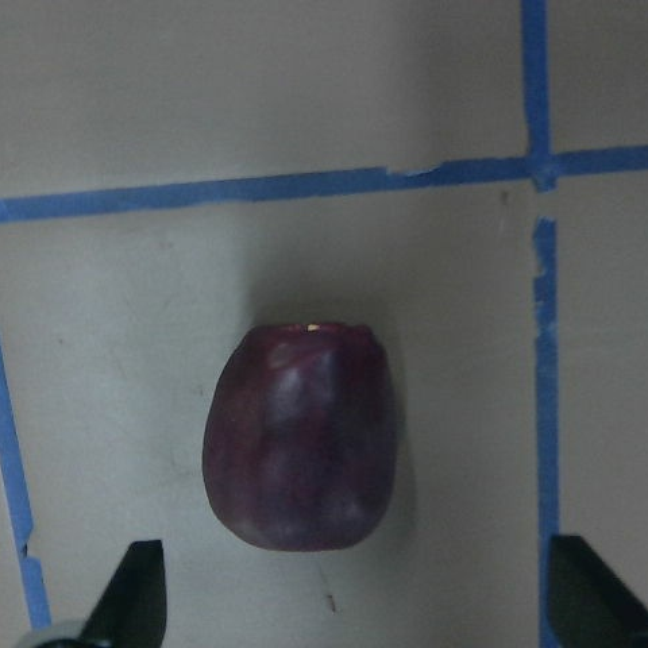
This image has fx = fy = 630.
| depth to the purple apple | 22 cm. |
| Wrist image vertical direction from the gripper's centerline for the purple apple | Up. |
